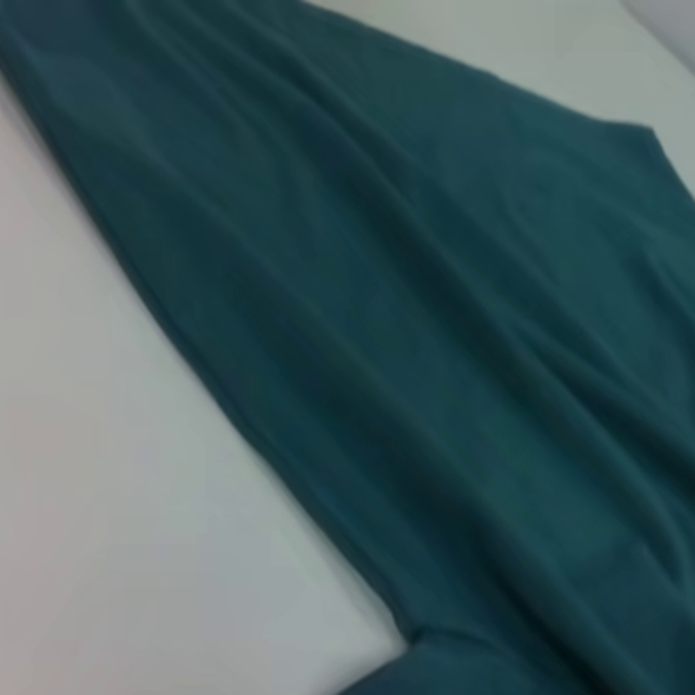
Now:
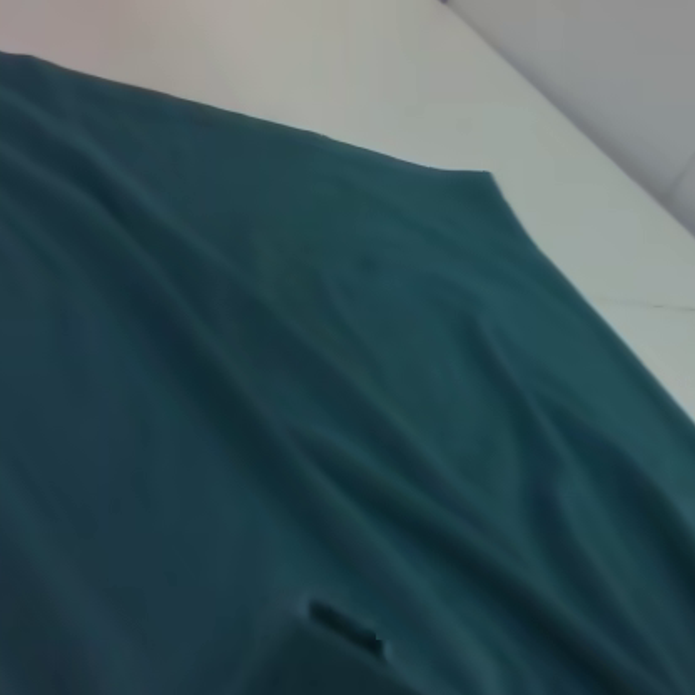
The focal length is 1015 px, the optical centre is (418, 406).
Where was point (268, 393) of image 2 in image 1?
[465, 275]
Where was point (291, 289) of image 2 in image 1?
[477, 198]
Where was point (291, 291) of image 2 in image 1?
[477, 199]
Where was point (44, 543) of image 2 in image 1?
[290, 356]
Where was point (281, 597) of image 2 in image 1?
[489, 438]
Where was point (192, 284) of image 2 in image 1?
[393, 178]
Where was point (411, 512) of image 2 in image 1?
[598, 393]
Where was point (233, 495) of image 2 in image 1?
[440, 351]
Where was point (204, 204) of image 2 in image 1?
[397, 116]
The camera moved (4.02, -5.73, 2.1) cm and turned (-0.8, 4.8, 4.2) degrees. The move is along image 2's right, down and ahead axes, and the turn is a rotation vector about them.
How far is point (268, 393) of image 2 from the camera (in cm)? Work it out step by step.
Match in image 1: (465, 275)
Lens distortion: small
With the camera's turn undone = (465, 275) rotated by (0.8, -4.8, -4.2) degrees = (370, 261)
Shift in y = 261 - 393 = -132 px
Pixels from centre = 261 - 406 = -145 px
Depth = (focal length × move down - pixels from centre × move ahead) / shift = (1015 × (-5.73) - (-145) × 2.1) / (-132) = (-5815.95 - (-304.5)) / (-132) = -5511.45 / (-132) = 41.8 cm
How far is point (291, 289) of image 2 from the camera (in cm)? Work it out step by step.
Match in image 1: (477, 198)
Lens distortion: small
With the camera's turn undone = (477, 198) rotated by (0.8, -4.8, -4.2) degrees = (376, 183)
Shift in y = 183 - 289 = -106 px
Pixels from centre = 183 - 406 = -223 px
Depth = (focal length × move down - pixels from centre × move ahead) / shift = (1015 × (-5.73) - (-223) × 2.1) / (-106) = (-5815.95 - (-468.3)) / (-106) = -5347.65 / (-106) = 50.4 cm
